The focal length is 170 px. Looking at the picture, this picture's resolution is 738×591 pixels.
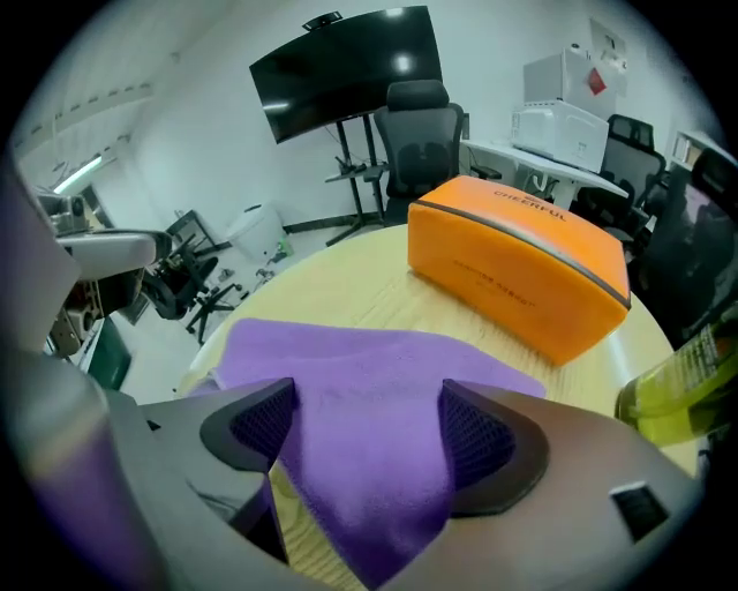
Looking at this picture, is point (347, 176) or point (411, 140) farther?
point (347, 176)

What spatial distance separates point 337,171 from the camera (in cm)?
175.2

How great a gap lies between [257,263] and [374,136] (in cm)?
211.0

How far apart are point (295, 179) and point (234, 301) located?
1690 mm

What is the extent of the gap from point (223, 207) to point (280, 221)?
1.142 m

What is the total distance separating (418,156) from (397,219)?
0.564 m

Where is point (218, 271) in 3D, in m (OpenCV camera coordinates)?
(-2.127, -0.408, 2.137)

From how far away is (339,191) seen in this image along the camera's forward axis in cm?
192.8

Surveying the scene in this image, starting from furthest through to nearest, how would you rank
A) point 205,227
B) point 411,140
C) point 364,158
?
point 205,227
point 364,158
point 411,140

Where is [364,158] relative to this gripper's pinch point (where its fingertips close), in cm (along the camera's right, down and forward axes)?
(3.2, -155.2, 146.1)

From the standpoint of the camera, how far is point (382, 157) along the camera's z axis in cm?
153.2

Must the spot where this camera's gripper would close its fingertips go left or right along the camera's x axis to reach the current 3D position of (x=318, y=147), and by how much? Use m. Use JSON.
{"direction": "left", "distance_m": 0.488}

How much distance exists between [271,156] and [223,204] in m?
1.288

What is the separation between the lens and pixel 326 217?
221.4cm

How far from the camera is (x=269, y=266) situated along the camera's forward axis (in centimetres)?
209.5

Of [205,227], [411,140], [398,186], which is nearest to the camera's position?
[411,140]

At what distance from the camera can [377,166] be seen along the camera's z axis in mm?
1355

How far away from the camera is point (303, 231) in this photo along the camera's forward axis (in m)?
2.425

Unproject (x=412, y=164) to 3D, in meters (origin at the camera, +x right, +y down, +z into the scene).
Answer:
(0.358, -0.975, 1.054)

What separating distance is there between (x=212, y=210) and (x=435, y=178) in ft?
11.275

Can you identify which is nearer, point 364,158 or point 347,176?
point 347,176

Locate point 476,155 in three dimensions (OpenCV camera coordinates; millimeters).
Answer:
(1137, -1437, 1262)

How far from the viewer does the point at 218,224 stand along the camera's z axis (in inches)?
98.22

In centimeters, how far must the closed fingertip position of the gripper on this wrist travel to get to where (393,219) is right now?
106.1

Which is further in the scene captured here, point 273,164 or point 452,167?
point 273,164

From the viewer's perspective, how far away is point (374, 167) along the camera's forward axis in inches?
53.18
